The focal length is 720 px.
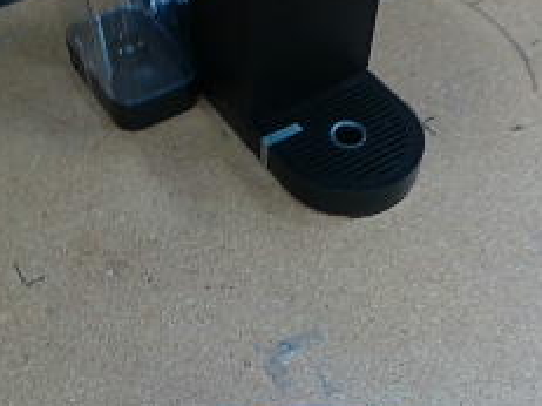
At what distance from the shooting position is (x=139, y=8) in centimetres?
51.4

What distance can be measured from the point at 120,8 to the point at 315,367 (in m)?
0.283

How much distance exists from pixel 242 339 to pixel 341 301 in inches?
2.87

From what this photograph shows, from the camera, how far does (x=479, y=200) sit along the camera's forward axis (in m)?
0.552

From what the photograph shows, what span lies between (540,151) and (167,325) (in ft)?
1.079

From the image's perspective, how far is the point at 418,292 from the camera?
1.641ft

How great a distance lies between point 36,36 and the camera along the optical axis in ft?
2.163

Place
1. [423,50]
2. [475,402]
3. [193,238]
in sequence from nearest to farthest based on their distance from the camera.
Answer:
[475,402]
[193,238]
[423,50]

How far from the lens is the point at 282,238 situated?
525 millimetres

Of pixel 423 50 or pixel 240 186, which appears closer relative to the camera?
pixel 240 186

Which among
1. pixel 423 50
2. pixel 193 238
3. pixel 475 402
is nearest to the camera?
pixel 475 402

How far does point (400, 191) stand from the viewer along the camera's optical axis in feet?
1.755

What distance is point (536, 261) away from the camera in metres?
0.519

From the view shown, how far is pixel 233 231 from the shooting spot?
20.82 inches

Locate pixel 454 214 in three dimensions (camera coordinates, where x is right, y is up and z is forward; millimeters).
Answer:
(138, -9, 543)

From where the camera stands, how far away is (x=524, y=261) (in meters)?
0.518

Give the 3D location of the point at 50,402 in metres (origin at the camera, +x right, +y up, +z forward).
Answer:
(-0.136, -0.123, 0.445)

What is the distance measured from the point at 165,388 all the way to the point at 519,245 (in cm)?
27.2

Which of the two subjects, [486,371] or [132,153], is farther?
[132,153]

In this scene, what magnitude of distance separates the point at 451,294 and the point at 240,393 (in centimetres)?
16.1

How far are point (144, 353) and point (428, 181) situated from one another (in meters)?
0.253

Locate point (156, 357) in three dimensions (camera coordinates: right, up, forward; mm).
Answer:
(-74, -100, 465)

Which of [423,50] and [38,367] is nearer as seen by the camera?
[38,367]
